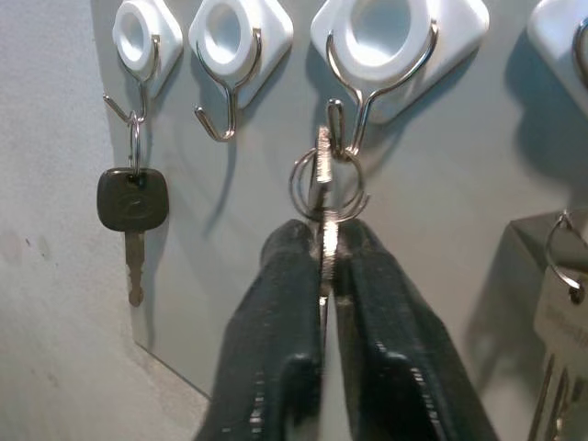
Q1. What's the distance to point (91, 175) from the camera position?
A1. Close to 24.0 centimeters.

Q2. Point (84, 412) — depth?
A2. 38.4 centimeters or so.

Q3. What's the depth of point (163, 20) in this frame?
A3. Roughly 15.2 centimeters from the viewpoint.

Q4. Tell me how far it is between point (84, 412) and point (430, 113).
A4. ~44.7 centimeters

